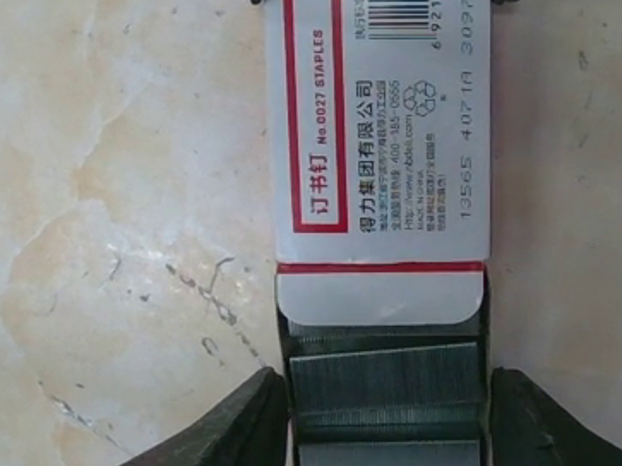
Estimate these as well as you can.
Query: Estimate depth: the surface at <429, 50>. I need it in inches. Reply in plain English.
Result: Around 4.8 inches.
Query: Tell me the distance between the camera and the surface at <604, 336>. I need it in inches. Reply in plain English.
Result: It's roughly 5.5 inches from the lens.
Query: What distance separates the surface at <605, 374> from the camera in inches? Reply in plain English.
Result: About 5.6 inches from the camera.
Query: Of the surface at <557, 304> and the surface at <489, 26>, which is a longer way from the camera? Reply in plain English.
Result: My answer is the surface at <557, 304>.
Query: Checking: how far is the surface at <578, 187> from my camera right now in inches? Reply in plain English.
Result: 5.4 inches or so.
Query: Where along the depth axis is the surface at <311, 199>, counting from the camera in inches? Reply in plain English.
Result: 5.1 inches.
